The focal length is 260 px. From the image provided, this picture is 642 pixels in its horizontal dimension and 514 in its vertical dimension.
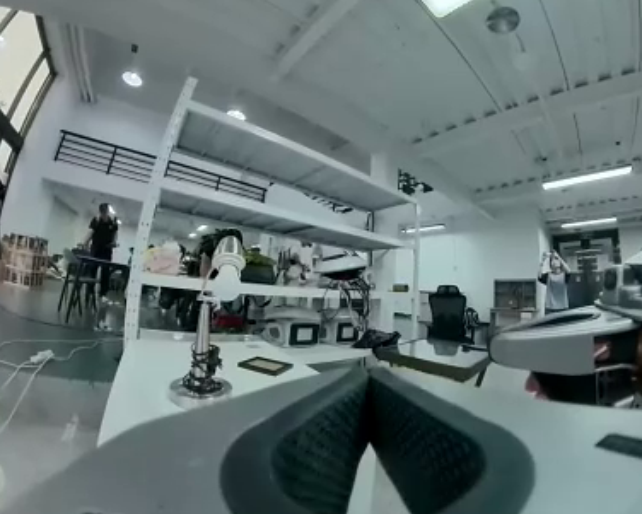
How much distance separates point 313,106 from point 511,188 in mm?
3436

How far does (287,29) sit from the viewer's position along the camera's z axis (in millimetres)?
1526

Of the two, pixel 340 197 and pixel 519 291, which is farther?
pixel 519 291

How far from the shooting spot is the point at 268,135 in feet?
4.314

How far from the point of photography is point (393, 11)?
123.2 centimetres

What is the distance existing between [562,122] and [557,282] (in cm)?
206.7

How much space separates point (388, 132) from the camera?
8.735ft

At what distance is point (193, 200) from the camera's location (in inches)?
51.16

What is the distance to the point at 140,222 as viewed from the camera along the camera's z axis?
3.204 ft

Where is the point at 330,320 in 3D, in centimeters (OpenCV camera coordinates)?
(5.9, 43.2, 174.8)

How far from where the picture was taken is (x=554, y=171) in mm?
2698

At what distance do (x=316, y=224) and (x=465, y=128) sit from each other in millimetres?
2113

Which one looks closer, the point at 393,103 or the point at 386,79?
the point at 386,79

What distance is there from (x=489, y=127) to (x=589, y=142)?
1.456 metres

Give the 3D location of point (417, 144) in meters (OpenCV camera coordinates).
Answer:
(1.166, -1.395, 2.837)

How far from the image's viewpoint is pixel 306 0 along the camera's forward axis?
1.260 meters

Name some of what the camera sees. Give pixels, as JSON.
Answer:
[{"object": "long white table", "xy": [135, 400]}]
